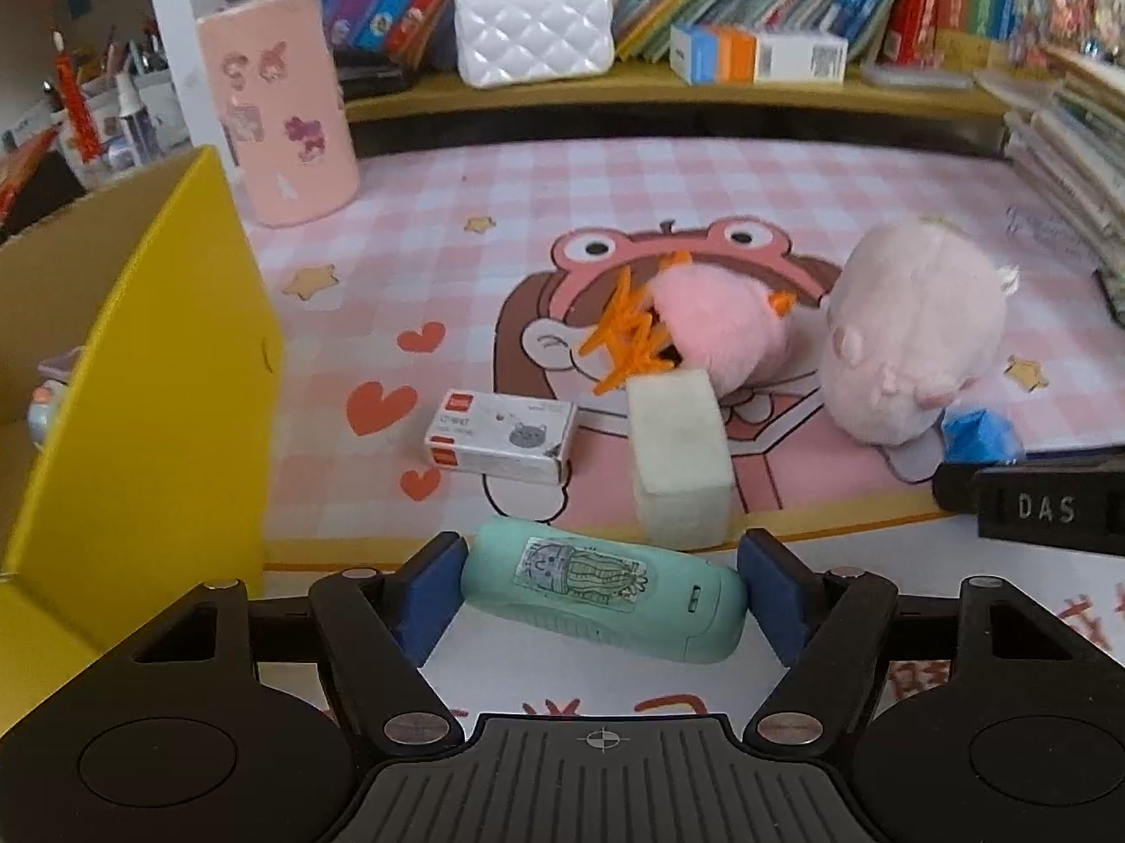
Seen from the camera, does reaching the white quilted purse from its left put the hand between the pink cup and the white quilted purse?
yes
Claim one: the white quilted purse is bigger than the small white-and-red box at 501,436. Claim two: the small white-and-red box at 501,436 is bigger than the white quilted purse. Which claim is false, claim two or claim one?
claim two
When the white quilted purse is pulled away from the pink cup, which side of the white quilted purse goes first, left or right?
right
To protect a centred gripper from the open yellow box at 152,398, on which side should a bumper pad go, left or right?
left
